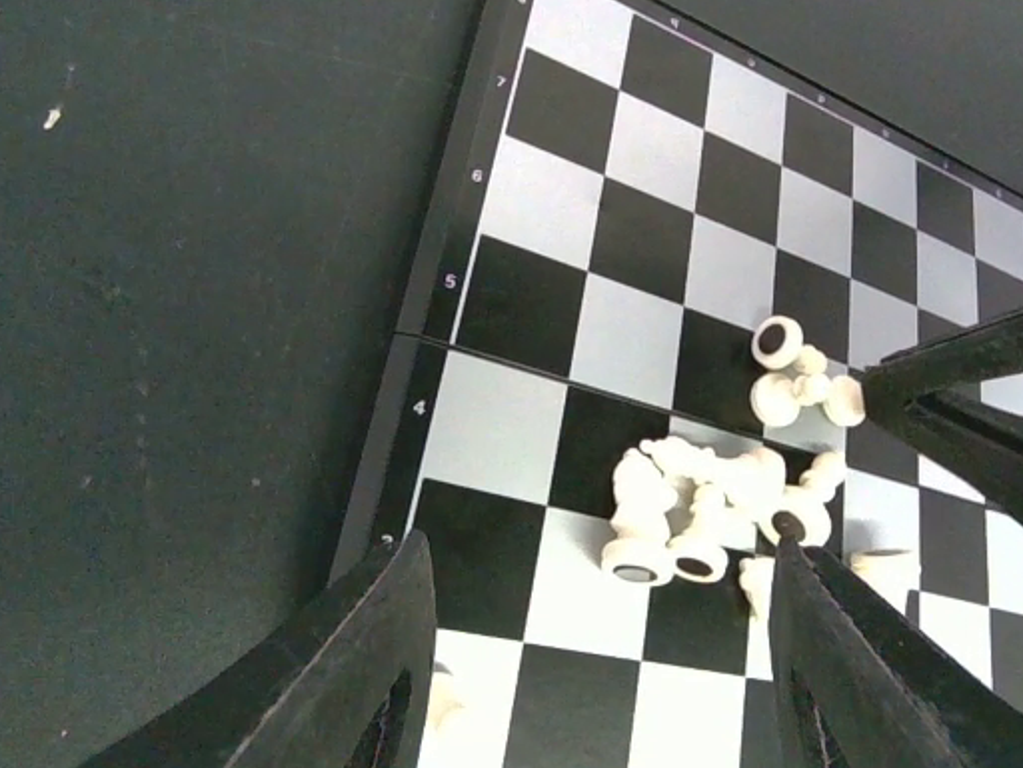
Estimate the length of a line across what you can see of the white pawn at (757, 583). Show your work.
Physical size ~ 1.7 cm
Edges: (757, 559), (757, 621)
Size in pixels = 621 - 559 = 62 px
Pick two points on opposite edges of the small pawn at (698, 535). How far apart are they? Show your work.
Physical size ~ 2.3 cm
Edges: (698, 489), (698, 581)
Size in pixels = 581 - 489 = 92 px
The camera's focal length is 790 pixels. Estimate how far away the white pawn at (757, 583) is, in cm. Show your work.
Depth = focal length * physical size / size in pixels = 790 * 1.7 / 62 = 21.7 cm
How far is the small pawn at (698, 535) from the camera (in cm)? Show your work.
Depth = focal length * physical size / size in pixels = 790 * 2.3 / 92 = 19.7 cm
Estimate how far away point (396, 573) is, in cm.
8.0
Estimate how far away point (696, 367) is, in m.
0.23
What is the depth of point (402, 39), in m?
0.23
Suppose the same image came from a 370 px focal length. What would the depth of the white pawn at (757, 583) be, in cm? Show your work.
Depth = focal length * physical size / size in pixels = 370 * 1.7 / 62 = 10.1 cm
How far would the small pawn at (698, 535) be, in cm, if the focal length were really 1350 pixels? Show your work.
Depth = focal length * physical size / size in pixels = 1350 * 2.3 / 92 = 33.7 cm
